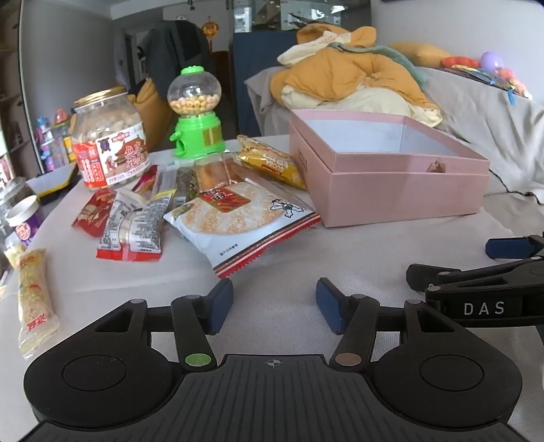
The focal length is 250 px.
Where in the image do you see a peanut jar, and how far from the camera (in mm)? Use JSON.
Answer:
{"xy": [109, 143], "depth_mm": 276}

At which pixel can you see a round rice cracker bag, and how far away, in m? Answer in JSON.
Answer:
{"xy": [238, 218], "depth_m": 0.174}

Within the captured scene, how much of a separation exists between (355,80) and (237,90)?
804mm

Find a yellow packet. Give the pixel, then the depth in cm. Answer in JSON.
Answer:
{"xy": [272, 163], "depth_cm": 27.3}

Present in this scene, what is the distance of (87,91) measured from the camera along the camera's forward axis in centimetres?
251.3

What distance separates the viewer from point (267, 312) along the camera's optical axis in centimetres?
15.1

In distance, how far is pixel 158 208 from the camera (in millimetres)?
211

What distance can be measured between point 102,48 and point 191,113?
4701 mm

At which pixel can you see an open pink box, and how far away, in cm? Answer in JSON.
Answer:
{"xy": [401, 190], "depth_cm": 20.4}

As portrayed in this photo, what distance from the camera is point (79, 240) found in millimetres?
212

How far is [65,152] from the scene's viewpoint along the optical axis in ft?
6.73

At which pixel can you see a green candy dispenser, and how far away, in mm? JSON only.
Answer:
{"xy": [197, 116], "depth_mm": 360}

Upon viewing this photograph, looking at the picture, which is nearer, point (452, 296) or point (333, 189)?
point (452, 296)

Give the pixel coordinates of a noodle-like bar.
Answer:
(34, 299)

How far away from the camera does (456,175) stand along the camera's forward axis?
0.20m

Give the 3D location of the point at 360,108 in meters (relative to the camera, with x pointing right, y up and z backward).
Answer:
(0.298, 0.400, -0.775)

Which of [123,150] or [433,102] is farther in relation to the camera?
[433,102]

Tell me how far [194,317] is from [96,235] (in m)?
0.20

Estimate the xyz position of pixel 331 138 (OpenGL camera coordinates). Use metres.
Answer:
(0.095, 0.143, -0.396)

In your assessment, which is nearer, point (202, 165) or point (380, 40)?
point (202, 165)

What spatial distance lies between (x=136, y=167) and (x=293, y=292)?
296 mm

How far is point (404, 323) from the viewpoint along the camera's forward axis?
78 mm

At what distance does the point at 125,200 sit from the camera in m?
0.22
